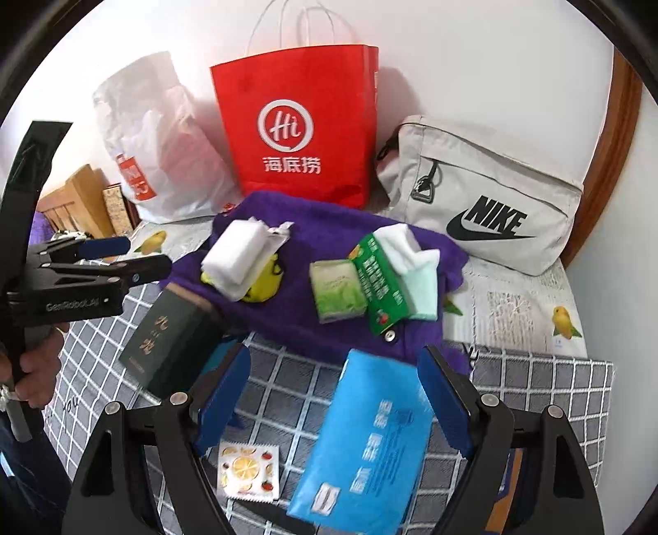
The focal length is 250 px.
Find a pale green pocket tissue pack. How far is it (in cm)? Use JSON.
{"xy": [337, 292], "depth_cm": 28.8}
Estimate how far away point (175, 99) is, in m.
0.263
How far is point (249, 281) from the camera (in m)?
0.286
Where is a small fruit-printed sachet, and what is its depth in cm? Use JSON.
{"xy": [249, 469], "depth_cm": 18.6}
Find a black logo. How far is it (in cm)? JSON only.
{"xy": [483, 201], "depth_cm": 29.1}
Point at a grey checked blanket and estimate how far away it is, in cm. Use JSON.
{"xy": [120, 342], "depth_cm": 27.0}
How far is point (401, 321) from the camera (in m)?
0.276
